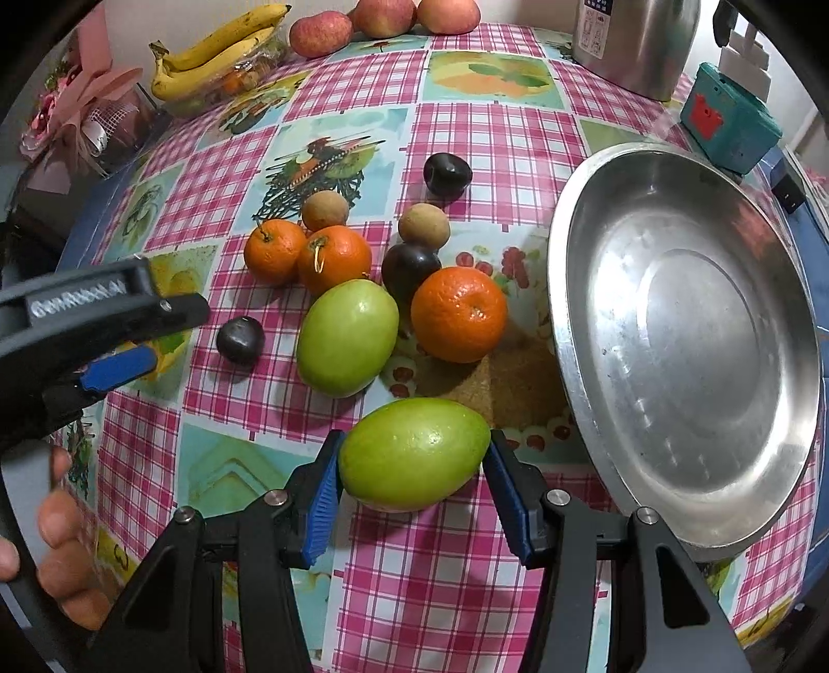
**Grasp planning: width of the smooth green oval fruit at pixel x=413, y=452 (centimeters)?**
It's about 3.7 centimeters across.

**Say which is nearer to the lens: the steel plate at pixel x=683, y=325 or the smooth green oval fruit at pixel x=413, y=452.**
The smooth green oval fruit is the nearer one.

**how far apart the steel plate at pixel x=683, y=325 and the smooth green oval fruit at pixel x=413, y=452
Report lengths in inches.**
~6.4 inches

